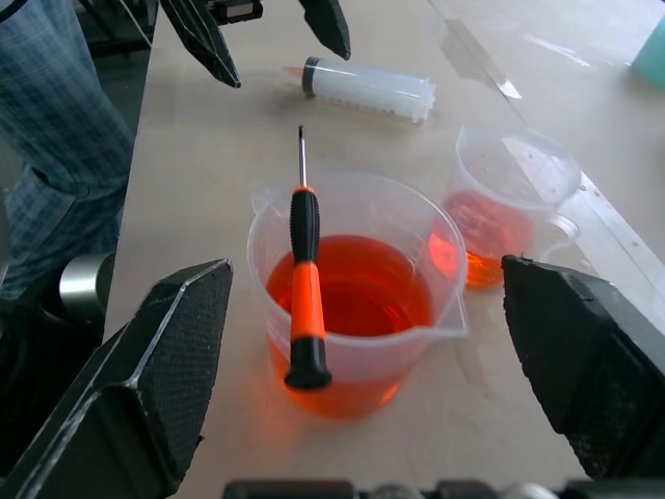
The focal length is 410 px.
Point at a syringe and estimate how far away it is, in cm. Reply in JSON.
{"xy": [370, 84], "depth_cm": 38.4}
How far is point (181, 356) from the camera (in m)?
0.07
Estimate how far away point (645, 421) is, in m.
0.06
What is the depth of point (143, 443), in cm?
6.3
